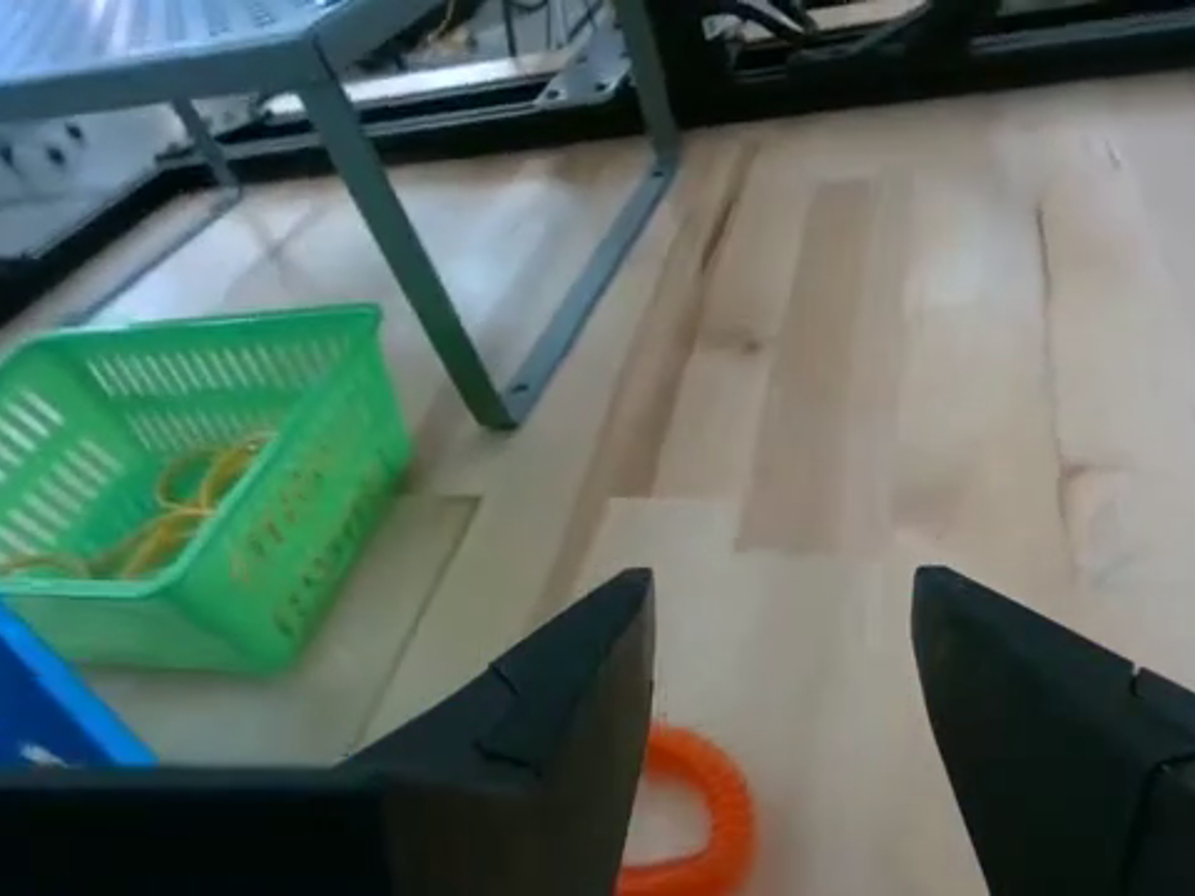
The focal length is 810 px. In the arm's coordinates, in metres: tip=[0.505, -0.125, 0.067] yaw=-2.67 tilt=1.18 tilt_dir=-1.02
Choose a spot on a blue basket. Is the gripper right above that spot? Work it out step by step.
Blue basket: pixel (6, 710)
Where the gripper would land: (838, 841)
Error right in the picture ~ -0.190 m
Error up in the picture ~ 0.030 m
Picture right, in the arm's axes = (cos(yaw), sin(yaw)) = (cos(-2.67), sin(-2.67)) = (-0.891, -0.454)
Picture up, in the arm's axes = (-sin(yaw), cos(yaw)) = (0.454, -0.891)
Move = error right * picture right + error up * picture up = -0.190 * (-0.891, -0.454) + 0.030 * (0.454, -0.891) = (0.183, 0.060) m
Target = tip + move = (0.505, -0.125) + (0.183, 0.060) = (0.688, -0.065) m
Distance to move = sqrt(0.183**2 + 0.060**2) = 0.193 m
Lined up (within 0.02 m)? 0.193 >= 0.02, so no
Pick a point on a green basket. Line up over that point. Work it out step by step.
Green basket: pixel (46, 449)
Where the gripper would land: (838, 841)
Error right in the picture ~ -0.263 m
Error up in the picture ~ 0.142 m
Picture right, in the arm's axes = (cos(yaw), sin(yaw)) = (cos(-2.67), sin(-2.67)) = (-0.891, -0.454)
Picture up, in the arm's axes = (-sin(yaw), cos(yaw)) = (0.454, -0.891)
Move = error right * picture right + error up * picture up = -0.263 * (-0.891, -0.454) + 0.142 * (0.454, -0.891) = (0.299, -0.007) m
Target = tip + move = (0.505, -0.125) + (0.299, -0.007) = (0.804, -0.132) m
Distance to move = sqrt(0.299**2 + (-0.007)**2) = 0.299 m
Lined up to begin with (within 0.02 m)? 0.299 >= 0.02, so no
